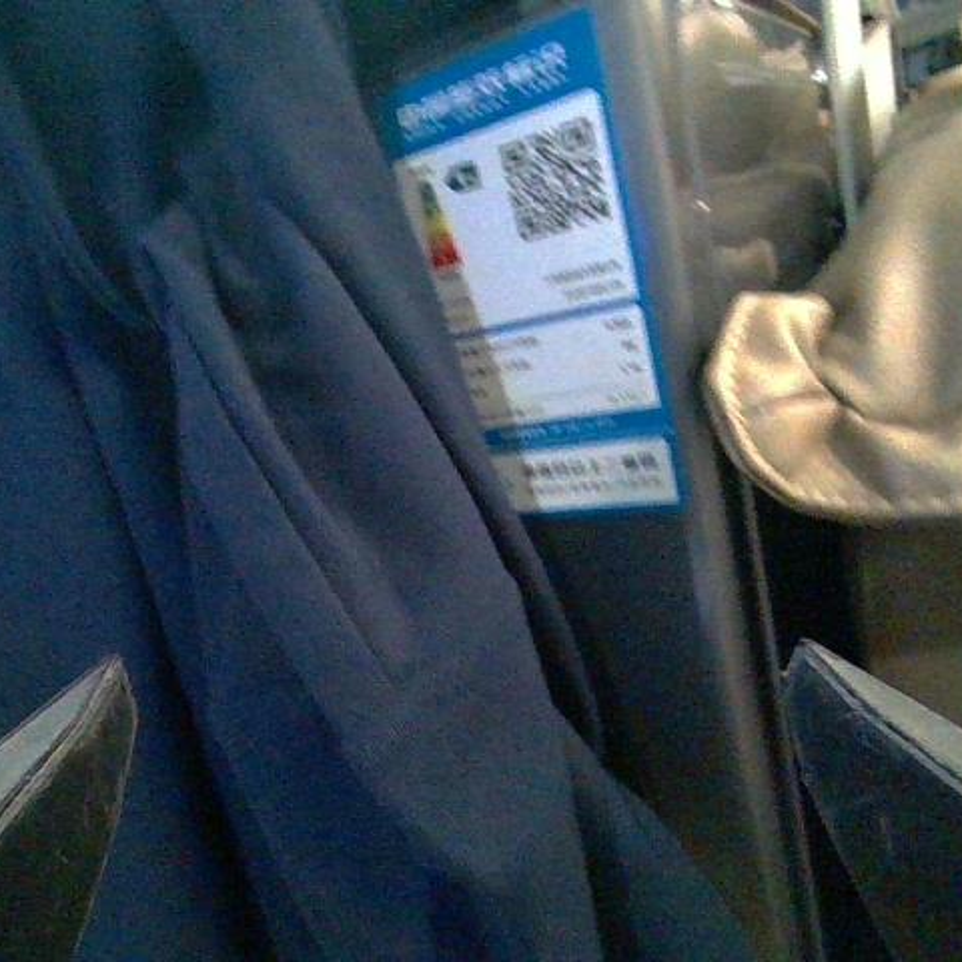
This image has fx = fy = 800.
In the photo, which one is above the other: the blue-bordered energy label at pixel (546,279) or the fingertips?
In the photo, the blue-bordered energy label at pixel (546,279) is above the fingertips.
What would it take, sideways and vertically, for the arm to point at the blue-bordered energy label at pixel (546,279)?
Translate 0.040 m to the right and 0.009 m up.
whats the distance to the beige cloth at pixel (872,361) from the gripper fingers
I estimate 0.163 m.
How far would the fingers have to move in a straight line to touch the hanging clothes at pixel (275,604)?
The hanging clothes at pixel (275,604) are 0.063 m away.
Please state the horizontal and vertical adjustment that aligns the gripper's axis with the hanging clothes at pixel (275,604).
The sideways and vertical offset from the gripper's axis to the hanging clothes at pixel (275,604) is 0.027 m to the left and 0.028 m down.
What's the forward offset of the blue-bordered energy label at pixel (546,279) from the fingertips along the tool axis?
0.147 m or so.
